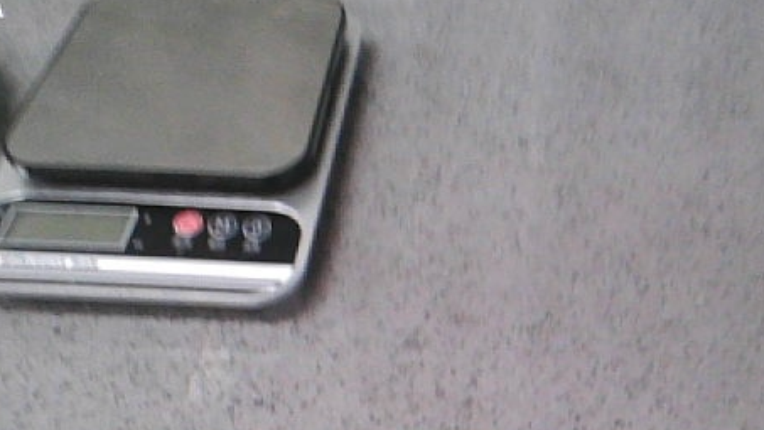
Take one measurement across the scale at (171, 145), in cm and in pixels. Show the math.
Actual size ≈ 14.3 cm
Edges: (5, 137), (335, 153)
Size in pixels = √((335 − 5)² + (153 − 137)²) = 330 px
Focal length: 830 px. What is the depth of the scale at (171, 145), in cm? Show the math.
Depth = focal length × actual size ÷ size in pixels = 830 × 14.3 ÷ 330 = 36.0 cm
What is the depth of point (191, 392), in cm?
32.3
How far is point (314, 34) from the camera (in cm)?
41.3
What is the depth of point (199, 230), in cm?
34.8
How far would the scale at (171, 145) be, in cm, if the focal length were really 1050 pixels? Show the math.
Depth = focal length × actual size ÷ size in pixels = 1050 × 14.3 ÷ 330 = 45.5 cm
